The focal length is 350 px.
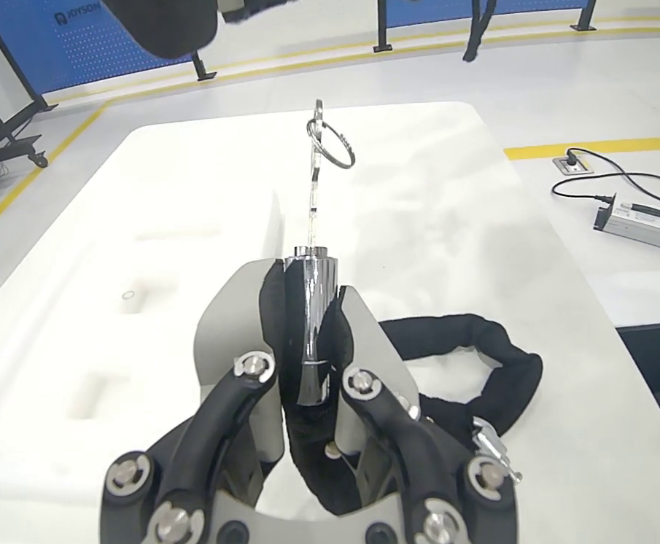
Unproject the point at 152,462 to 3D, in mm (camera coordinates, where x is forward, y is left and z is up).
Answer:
(69, 38, -41)

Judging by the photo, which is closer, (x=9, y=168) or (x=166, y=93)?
(x=9, y=168)

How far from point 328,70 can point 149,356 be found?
2767mm

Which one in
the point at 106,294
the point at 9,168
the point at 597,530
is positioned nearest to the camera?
the point at 597,530

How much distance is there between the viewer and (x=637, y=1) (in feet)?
8.089

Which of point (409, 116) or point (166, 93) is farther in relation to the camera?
point (166, 93)

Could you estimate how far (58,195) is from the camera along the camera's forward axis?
1.819 metres

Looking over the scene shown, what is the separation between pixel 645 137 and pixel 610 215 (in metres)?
0.728

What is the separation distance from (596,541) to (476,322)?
0.469 feet

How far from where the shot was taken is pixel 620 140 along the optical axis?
1.499 m

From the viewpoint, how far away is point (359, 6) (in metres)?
2.605

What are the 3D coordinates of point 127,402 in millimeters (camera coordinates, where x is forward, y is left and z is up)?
(219, 135, -87)

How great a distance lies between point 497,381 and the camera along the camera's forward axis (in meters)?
0.234

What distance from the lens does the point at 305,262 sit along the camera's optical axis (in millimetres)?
114

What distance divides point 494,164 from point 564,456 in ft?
1.148

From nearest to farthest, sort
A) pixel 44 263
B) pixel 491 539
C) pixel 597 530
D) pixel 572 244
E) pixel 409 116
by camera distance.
pixel 491 539, pixel 597 530, pixel 44 263, pixel 409 116, pixel 572 244

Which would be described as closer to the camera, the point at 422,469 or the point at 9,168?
the point at 422,469

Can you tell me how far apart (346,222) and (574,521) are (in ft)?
1.023

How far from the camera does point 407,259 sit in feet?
1.138

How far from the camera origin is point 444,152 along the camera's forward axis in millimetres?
481

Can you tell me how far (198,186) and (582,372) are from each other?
1.300 feet

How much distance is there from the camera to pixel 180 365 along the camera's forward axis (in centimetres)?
23.3

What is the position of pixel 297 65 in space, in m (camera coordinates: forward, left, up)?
(2.710, 0.245, 1.575)
